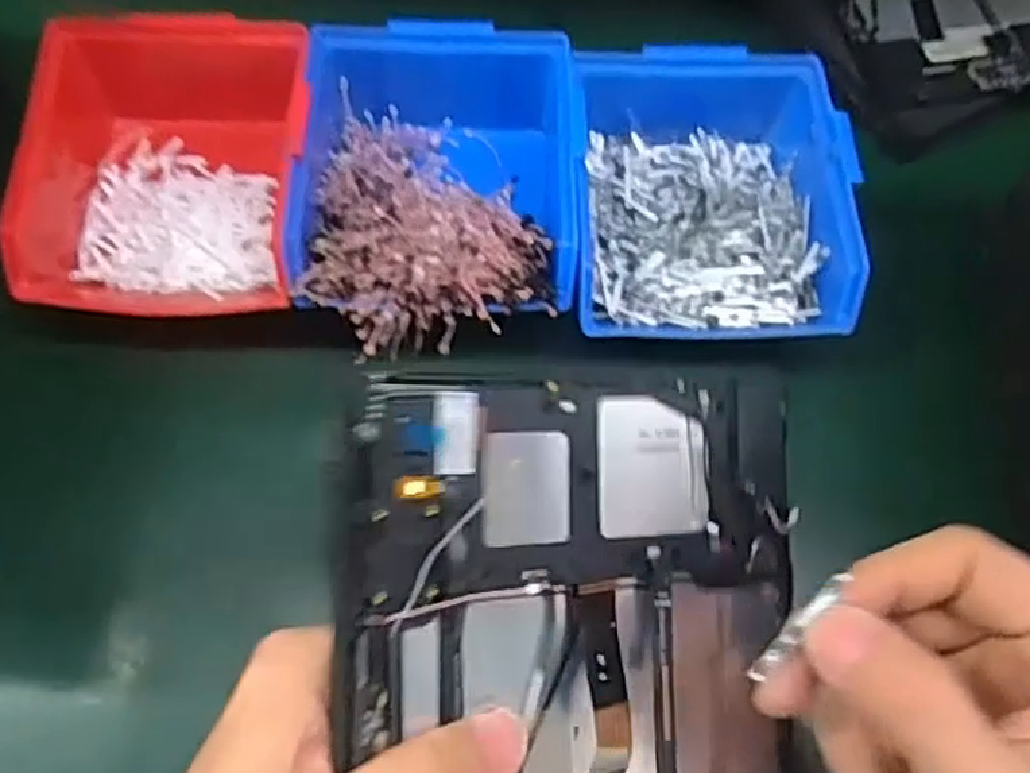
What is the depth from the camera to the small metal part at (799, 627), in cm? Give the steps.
Edges: (845, 571), (753, 683)
Actual span across the line of sight ≈ 3.8 cm
Apparent span = √((845 − 753)² + (683 − 571)²) = 145 px
Focal length ≈ 910 px
Distance = focal length × actual span / apparent span = 910 × 3.8 / 145 = 23.8 cm
